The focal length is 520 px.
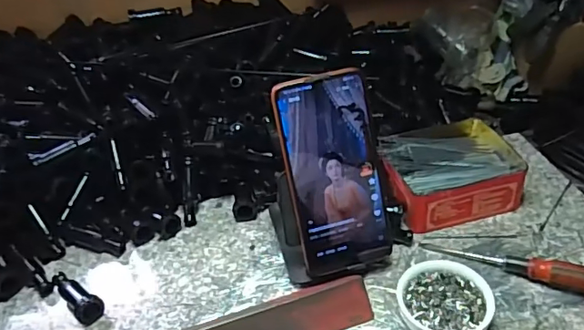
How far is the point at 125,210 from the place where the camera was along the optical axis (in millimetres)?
547

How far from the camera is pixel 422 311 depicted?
1.347 feet

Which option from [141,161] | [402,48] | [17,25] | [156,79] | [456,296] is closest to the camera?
[456,296]

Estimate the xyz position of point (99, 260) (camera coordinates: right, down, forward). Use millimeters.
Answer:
(-191, 94, 511)

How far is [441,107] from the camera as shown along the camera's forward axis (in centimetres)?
62.5

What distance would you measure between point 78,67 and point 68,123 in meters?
0.083

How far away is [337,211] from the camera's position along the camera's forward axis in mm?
436

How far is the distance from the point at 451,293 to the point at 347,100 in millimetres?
178

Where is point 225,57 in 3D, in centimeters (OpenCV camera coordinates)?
(-7.9, -12.6, 60.6)

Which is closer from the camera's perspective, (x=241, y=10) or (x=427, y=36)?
(x=241, y=10)

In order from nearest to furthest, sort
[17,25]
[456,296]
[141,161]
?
[456,296] → [141,161] → [17,25]

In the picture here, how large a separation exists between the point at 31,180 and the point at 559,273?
0.494m

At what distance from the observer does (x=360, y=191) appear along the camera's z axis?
436mm

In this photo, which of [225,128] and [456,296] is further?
[225,128]

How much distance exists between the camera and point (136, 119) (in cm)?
54.3

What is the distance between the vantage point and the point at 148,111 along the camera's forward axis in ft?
1.829

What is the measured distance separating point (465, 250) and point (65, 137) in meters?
0.419

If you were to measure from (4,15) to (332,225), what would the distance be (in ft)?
1.642

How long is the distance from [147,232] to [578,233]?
41.5 centimetres

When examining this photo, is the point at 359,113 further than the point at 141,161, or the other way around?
the point at 141,161

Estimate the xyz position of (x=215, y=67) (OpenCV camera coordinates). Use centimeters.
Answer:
(-9.0, -11.5, 60.6)

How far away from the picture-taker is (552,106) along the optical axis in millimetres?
658

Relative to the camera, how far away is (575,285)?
42.2 centimetres
